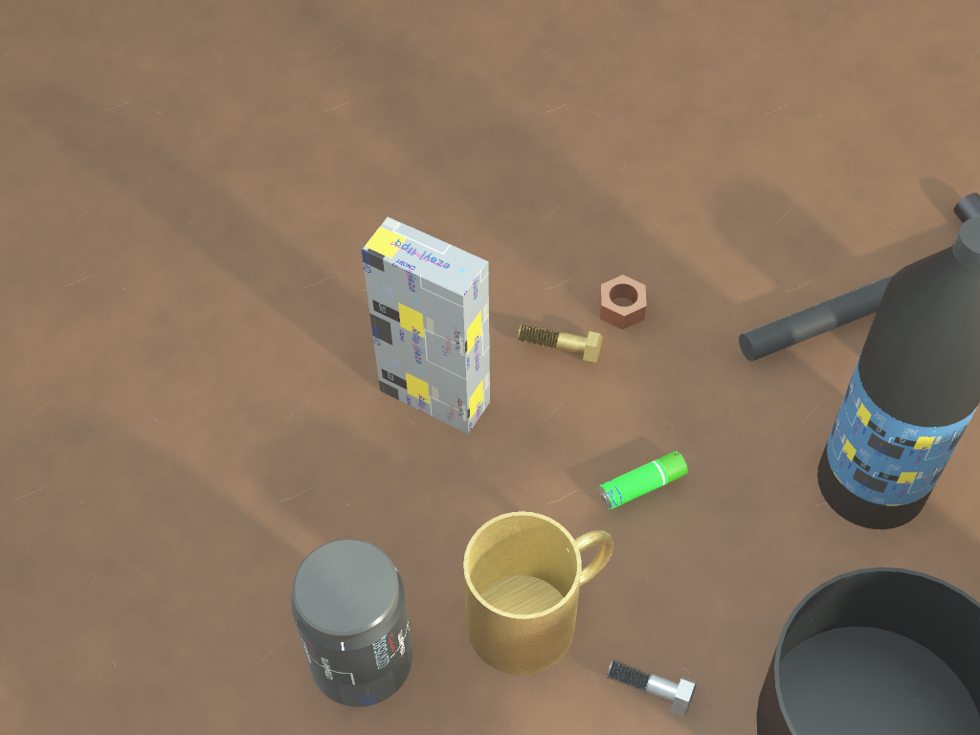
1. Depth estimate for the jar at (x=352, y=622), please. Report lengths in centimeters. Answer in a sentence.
That's 91.3 centimeters.
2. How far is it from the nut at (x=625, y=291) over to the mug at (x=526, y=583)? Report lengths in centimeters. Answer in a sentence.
That's roughly 28.9 centimeters.
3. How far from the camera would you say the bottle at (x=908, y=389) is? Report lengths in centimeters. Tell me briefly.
93.9 centimeters, roughly.
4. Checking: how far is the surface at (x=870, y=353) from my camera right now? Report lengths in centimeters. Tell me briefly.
96.1 centimeters, roughly.
